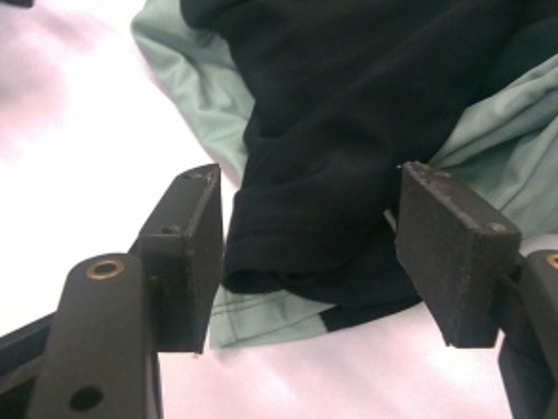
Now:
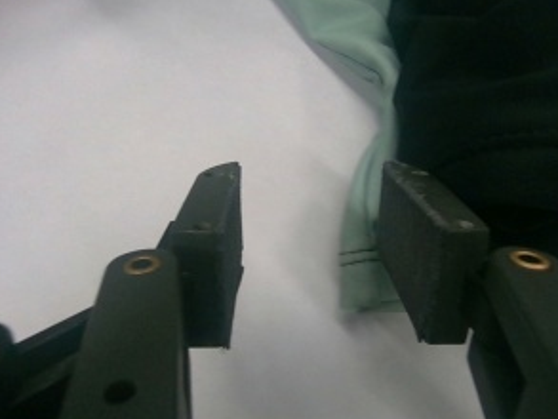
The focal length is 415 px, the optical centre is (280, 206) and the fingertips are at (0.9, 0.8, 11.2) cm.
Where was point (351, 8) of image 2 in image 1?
[228, 121]
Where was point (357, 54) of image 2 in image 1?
[224, 160]
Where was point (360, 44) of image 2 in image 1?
[226, 154]
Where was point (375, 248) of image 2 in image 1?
[232, 301]
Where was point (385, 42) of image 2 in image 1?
[242, 152]
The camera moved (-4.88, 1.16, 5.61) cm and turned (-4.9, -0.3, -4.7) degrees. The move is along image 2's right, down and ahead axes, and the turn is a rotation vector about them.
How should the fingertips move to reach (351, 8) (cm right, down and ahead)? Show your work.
In image 1: (228, 121)
Lens distortion: small
With the camera's turn undone = (228, 121) rotated by (4.9, 0.3, 4.7) degrees = (238, 79)
Parallax in x = 238 - 351 = -113 px
Pixels from centre = 238 - 280 = -42 px
Depth = (focal length * move right - pixels from centre * move ahead) / parallax = (415 * (-4.88) - (-42) * 5.61) / (-113) = (-2025.2 - (-235.62)) / (-113) = -1789.58 / (-113) = 15.8 cm
Right of the camera = (x - centre x) * depth / focal length = (351 - 280) * 15.8 / 415 = 2.7 cm
Down from the camera = (y - centre y) * depth / focal length = (8 - 206) * 15.8 / 415 = -7.5 cm
From the fingertips = (right, down, depth) - fingertips = (2.7, -7.5, 15.8) - (0.9, 0.8, 11.2) = (1.8, -8.3, 4.6) cm
Between the fingers? no
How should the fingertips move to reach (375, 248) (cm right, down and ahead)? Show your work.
In image 1: (232, 301)
Lens distortion: small
With the camera's turn undone = (232, 301) rotated by (4.9, 0.3, 4.7) degrees = (229, 260)
Parallax in x = 229 - 375 = -146 px
Pixels from centre = 229 - 280 = -51 px
Depth = (focal length * move right - pixels from centre * move ahead) / parallax = (415 * (-4.88) - (-51) * 5.61) / (-146) = (-2025.2 - (-286.11)) / (-146) = -1739.09 / (-146) = 11.9 cm
Right of the camera = (x - centre x) * depth / focal length = (375 - 280) * 11.9 / 415 = 2.7 cm
Down from the camera = (y - centre y) * depth / focal length = (248 - 206) * 11.9 / 415 = 1.2 cm
From the fingertips = (right, down, depth) - fingertips = (2.7, 1.2, 11.9) - (0.9, 0.8, 11.2) = (1.8, 0.4, 0.7) cm
Between the fingers? maybe
